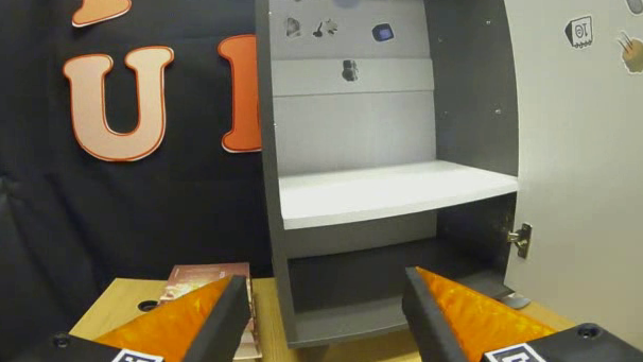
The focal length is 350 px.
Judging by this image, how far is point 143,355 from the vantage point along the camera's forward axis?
8.2 centimetres

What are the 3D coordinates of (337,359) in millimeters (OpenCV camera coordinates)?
(29, 363, 526)

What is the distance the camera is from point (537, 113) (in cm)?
37.6

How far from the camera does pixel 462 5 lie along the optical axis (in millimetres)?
507

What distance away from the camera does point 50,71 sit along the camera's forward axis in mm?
652

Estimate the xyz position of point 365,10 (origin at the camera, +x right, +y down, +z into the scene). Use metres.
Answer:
(0.096, -0.405, 0.627)

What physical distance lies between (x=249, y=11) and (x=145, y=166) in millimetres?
514

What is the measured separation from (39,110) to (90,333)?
0.651 meters

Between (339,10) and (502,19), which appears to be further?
(339,10)

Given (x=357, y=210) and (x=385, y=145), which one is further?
(x=385, y=145)

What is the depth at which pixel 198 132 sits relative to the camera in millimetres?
768

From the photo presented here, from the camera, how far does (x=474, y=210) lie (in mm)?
563

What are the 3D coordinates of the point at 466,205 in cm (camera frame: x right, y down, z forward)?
(26.7, 5.9, 59.0)

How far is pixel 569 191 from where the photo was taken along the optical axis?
0.339m

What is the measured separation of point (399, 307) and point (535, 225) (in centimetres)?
23.6

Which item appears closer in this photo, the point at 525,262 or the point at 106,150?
the point at 525,262

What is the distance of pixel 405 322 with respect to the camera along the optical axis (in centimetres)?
43.5

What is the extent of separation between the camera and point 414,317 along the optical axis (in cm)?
13.4

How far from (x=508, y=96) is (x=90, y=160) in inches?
36.84

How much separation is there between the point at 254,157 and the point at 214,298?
27.27 inches

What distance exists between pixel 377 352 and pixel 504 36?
2.074 ft
